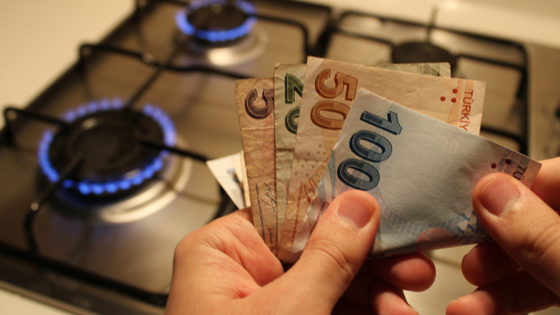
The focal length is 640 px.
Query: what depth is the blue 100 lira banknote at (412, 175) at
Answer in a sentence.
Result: The blue 100 lira banknote at (412, 175) sits about 0.257 m away.
